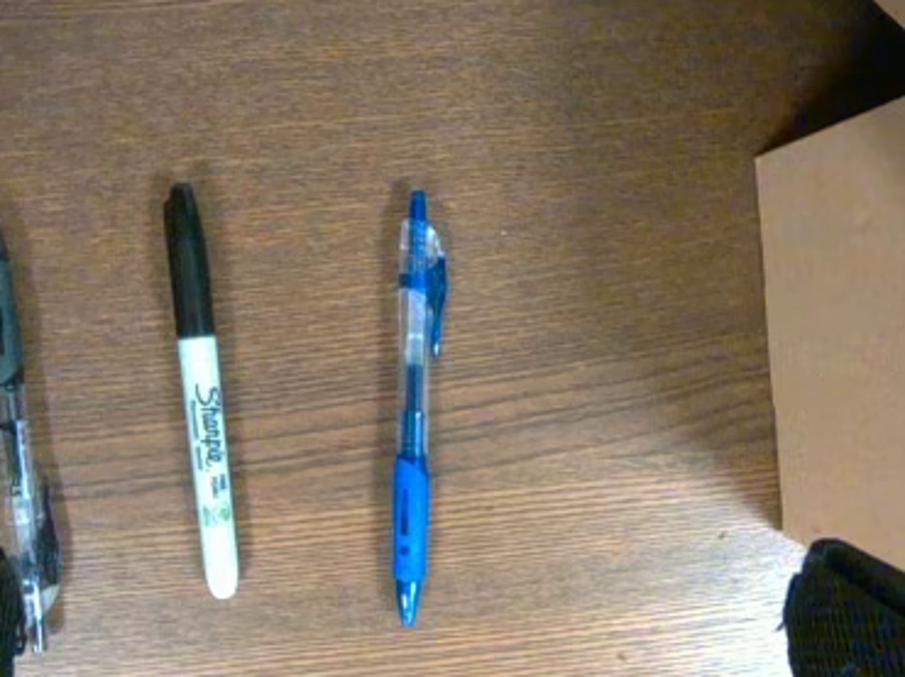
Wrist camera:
Suppose the grey pen @ (37, 558) gets nudged to the left in the picture; would it end up more centred?
no
Counting sideways only, which of the blue pen @ (424, 265) or the grey pen @ (37, 558) sits farther from the right side of the frame?
the grey pen
Measuring in pixels up from the bottom edge of the photo, is the blue pen @ (424, 265) at a greater height than the grey pen @ (37, 558)?
yes
If the photo were mistakenly rotated 180 degrees and then flipped left-to-right, which side of centre would the white marker @ (184, 230) be on, right or left?
left
Rotating the picture 90 degrees counterclockwise, which would sit farther left, the grey pen @ (37, 558) or the blue pen @ (424, 265)?
the blue pen
Which side of the blue pen @ (424, 265), left or right as the camera sees it, would you poke so that it slides closer to the white marker @ (184, 230)?
right
